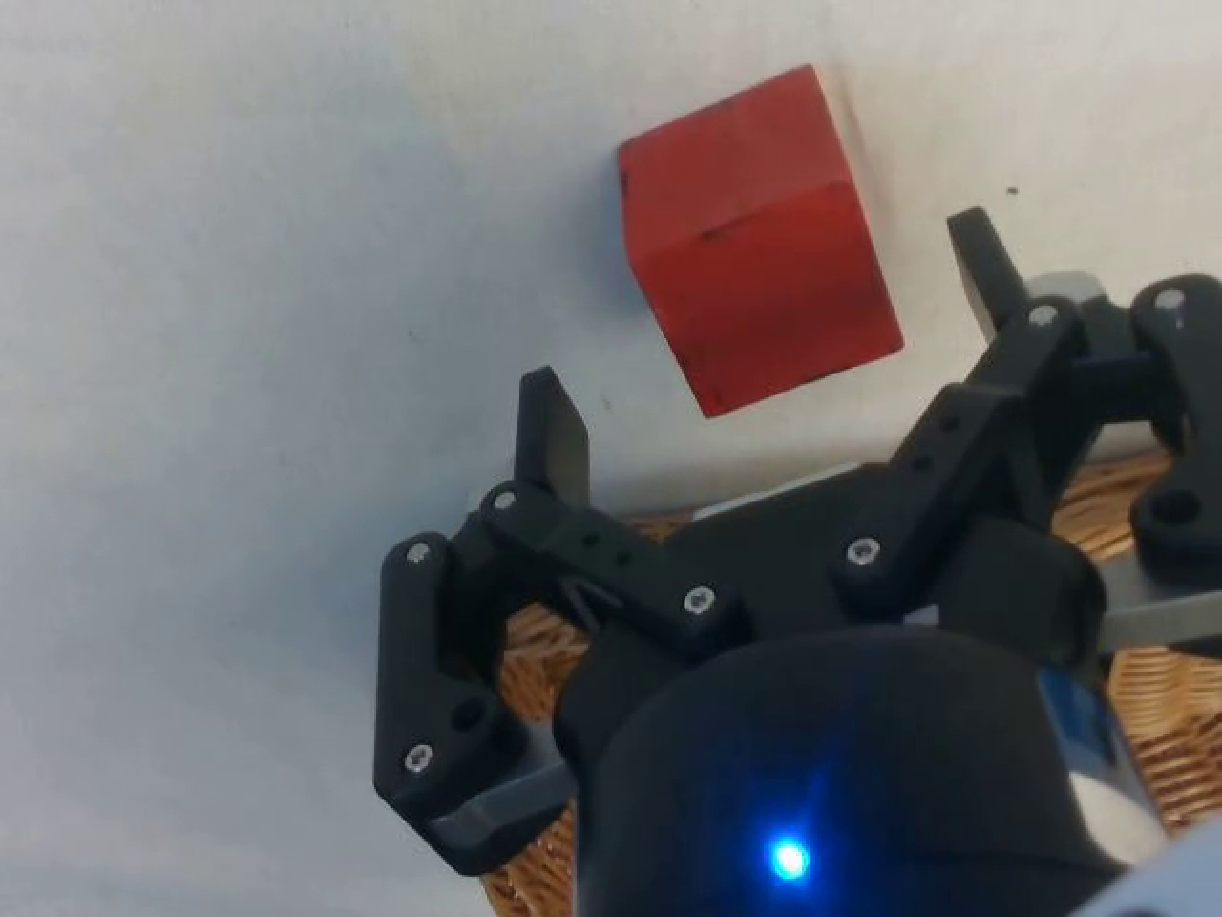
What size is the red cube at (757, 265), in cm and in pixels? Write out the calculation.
Actual size ~ 6.6 cm
Endpoints: (702, 110), (799, 382)
Size in pixels = sqrt((799 - 702)**2 + (382 - 110)**2) = 289 px
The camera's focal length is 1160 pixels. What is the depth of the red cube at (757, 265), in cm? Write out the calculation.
Depth = focal length * actual size / size in pixels = 1160 * 6.6 / 289 = 26.5 cm
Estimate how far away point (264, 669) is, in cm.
40.8
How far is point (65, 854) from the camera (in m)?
0.485
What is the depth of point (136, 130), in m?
0.270
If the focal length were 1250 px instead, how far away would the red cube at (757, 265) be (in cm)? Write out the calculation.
Depth = focal length * actual size / size in pixels = 1250 * 6.6 / 289 = 28.5 cm
